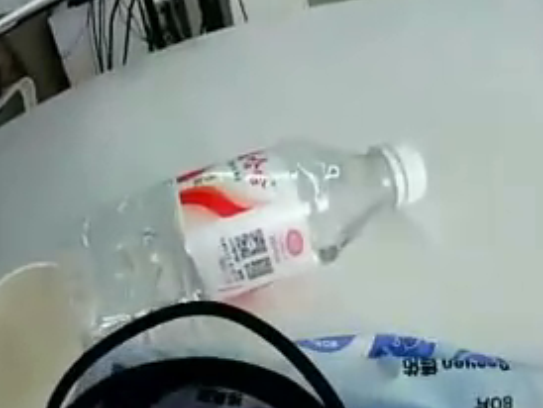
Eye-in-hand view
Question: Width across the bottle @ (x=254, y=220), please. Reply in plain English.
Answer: It's about 5 cm across.

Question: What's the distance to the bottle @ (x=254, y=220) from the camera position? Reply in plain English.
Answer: Depth: 16 cm.

